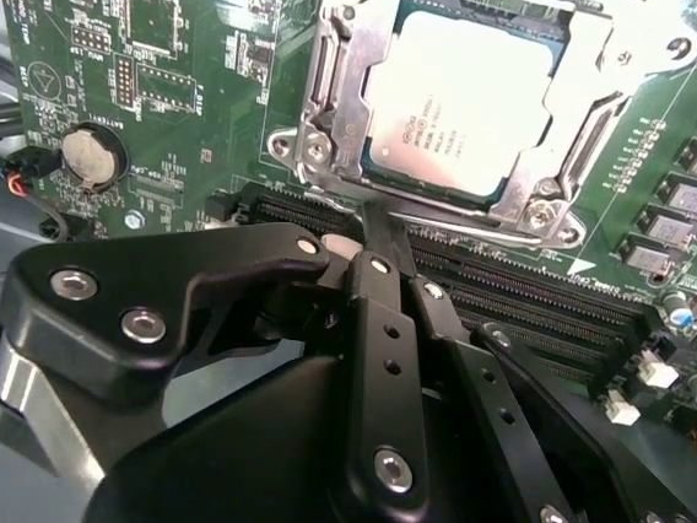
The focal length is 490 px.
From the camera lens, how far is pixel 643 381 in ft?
0.511

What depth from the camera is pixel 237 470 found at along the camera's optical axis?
0.061 meters

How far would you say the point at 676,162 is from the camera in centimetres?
13.5

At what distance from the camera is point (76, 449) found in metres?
0.063

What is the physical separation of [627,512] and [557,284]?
9.3 centimetres

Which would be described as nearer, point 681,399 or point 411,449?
point 411,449

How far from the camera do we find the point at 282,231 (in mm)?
111

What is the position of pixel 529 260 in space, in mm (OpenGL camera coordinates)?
(60, 0, -160)

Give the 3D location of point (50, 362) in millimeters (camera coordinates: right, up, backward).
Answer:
(-42, -14, -67)

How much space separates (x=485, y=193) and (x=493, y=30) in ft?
0.145

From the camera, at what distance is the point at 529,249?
0.156 meters

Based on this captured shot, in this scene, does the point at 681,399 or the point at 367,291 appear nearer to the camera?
the point at 367,291

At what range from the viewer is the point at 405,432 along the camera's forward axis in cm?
6.9

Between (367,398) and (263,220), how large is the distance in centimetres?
10.5

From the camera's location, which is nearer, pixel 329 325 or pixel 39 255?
pixel 39 255

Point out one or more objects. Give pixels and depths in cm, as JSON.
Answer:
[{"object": "cpu", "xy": [462, 103], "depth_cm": 13.0}, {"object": "green motherboard", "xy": [172, 77], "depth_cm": 15.2}]

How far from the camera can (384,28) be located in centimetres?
12.5

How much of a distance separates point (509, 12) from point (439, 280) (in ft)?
0.280
